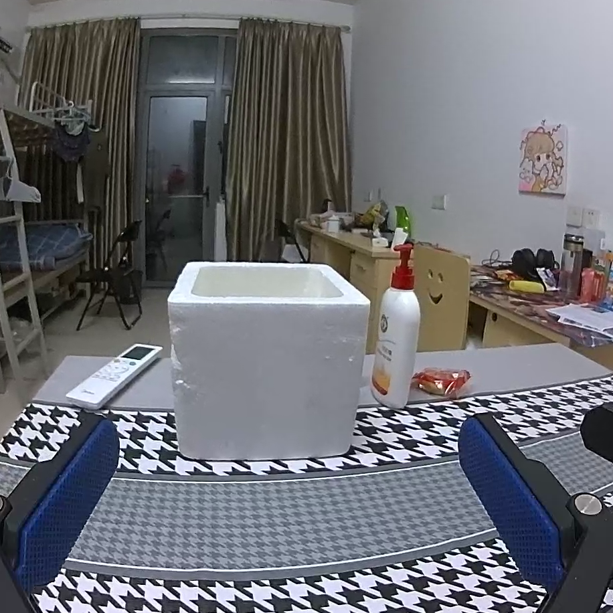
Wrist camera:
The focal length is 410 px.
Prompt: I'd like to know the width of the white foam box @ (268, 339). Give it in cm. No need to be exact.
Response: My estimate is 17 cm.

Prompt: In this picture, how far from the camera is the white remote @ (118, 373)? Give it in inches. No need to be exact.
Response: The camera is 19 in from the white remote @ (118, 373).

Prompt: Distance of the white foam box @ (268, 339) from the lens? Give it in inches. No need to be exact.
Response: I'd estimate 14 in.

